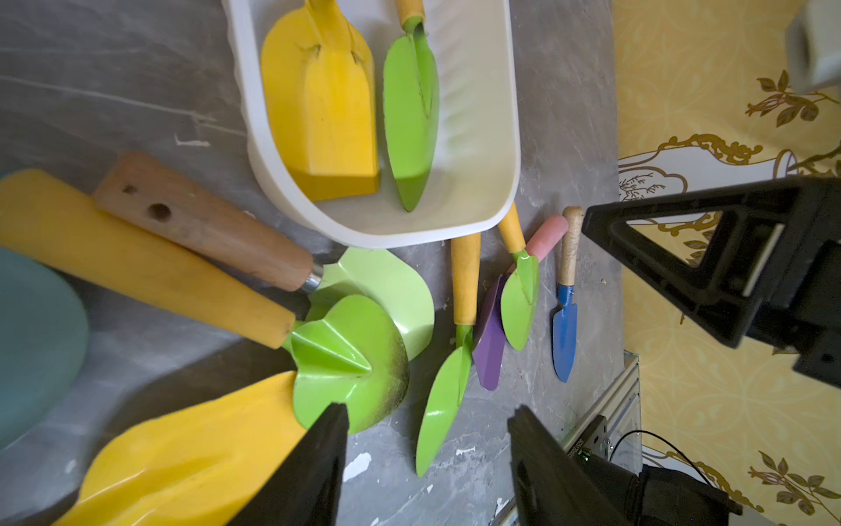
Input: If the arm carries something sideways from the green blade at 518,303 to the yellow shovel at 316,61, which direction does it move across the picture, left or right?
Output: left
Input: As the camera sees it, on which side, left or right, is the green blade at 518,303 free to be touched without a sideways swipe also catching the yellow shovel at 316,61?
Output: right
